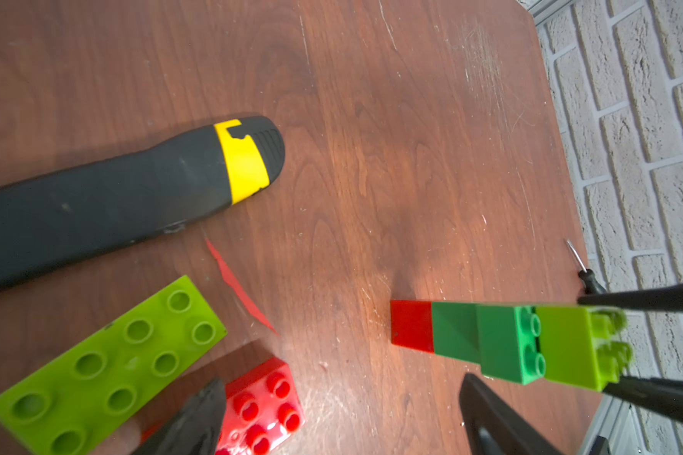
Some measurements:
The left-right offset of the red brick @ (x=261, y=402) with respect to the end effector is 0.04 m to the left.
